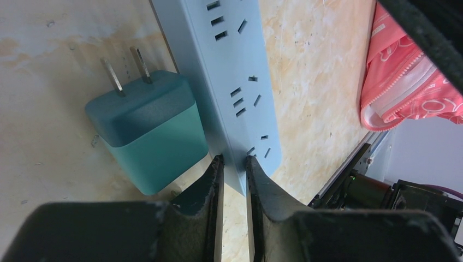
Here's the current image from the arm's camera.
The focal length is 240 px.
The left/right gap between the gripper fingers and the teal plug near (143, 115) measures 3.6 centimeters left.
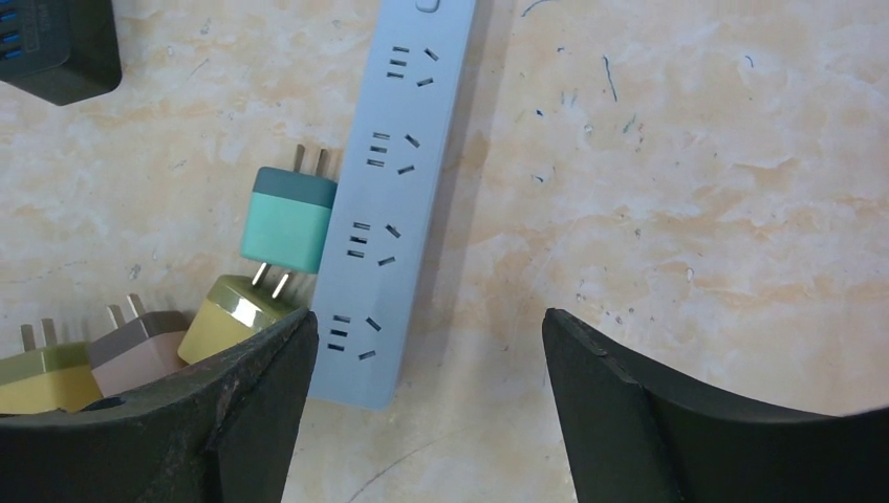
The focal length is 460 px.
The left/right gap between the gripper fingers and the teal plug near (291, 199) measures 6.8 centimeters left.
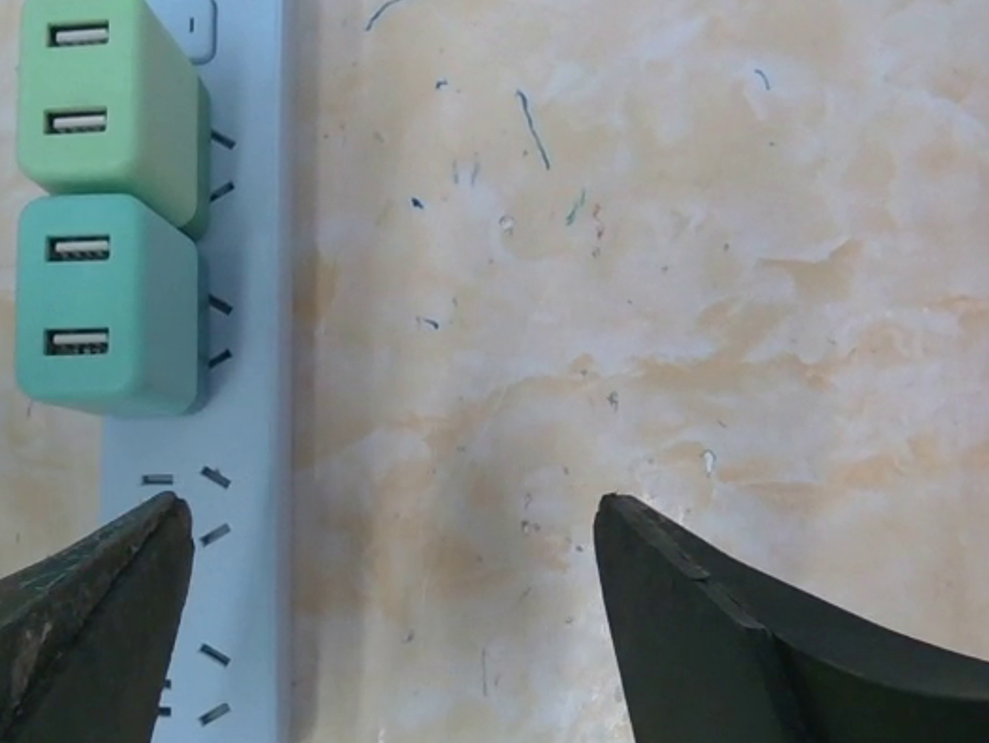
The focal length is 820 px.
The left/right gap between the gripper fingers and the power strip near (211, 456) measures 4.6 centimeters left.
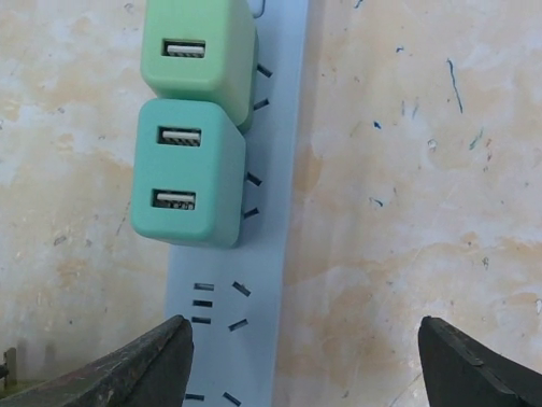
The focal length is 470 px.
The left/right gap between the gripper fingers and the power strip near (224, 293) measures 3.2 centimeters left.
